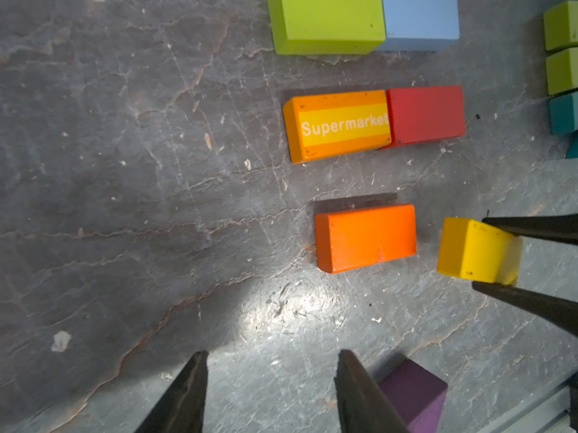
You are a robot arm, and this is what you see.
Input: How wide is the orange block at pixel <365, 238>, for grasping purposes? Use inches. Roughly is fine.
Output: 1 in
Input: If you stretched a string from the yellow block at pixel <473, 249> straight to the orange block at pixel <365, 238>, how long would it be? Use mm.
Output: 56 mm
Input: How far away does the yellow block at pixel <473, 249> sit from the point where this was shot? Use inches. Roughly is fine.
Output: 5 in
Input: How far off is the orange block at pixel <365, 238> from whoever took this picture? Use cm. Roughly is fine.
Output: 14 cm
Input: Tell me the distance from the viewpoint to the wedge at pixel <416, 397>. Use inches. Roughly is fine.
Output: 6 in
